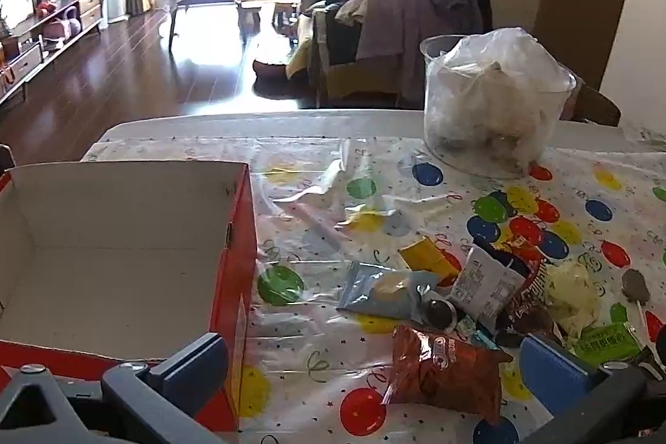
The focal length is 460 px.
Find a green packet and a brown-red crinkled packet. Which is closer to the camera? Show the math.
Green packet: at (608, 343), depth ≈ 38.3 cm
Brown-red crinkled packet: at (444, 371), depth ≈ 32.2 cm
Depths: 32.2 < 38.3
Closer: brown-red crinkled packet
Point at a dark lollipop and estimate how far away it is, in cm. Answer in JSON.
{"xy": [637, 289], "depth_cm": 46.1}
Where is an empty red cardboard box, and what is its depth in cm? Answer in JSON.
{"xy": [76, 249], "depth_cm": 43.0}
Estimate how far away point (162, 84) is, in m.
2.64
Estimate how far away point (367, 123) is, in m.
0.71
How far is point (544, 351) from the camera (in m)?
0.12
